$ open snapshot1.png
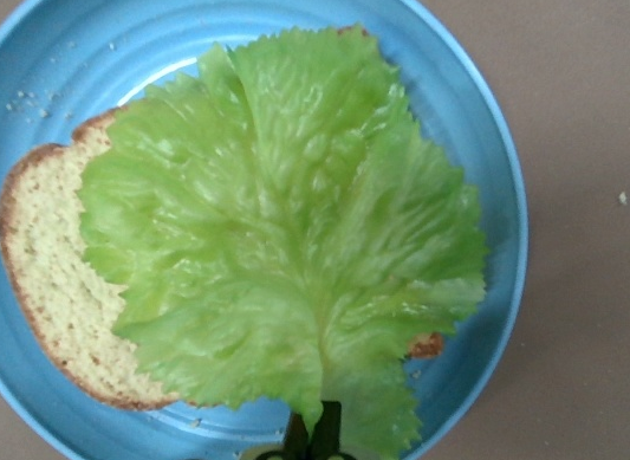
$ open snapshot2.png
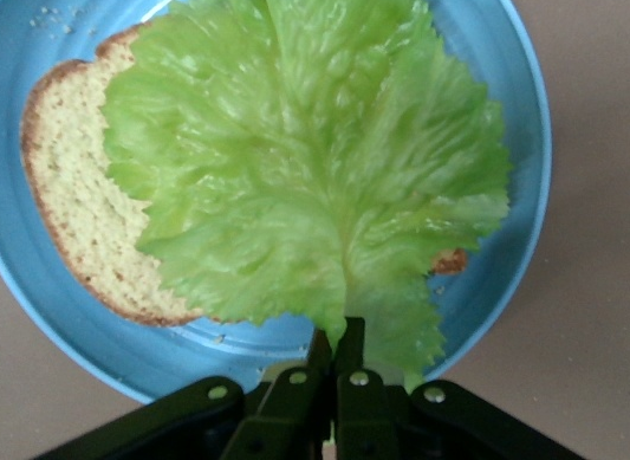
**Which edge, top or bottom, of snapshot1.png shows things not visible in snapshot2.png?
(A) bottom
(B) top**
(B) top

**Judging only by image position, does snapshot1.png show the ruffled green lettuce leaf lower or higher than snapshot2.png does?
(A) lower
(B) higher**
(A) lower

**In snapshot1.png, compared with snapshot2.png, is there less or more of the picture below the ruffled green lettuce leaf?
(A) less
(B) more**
(A) less

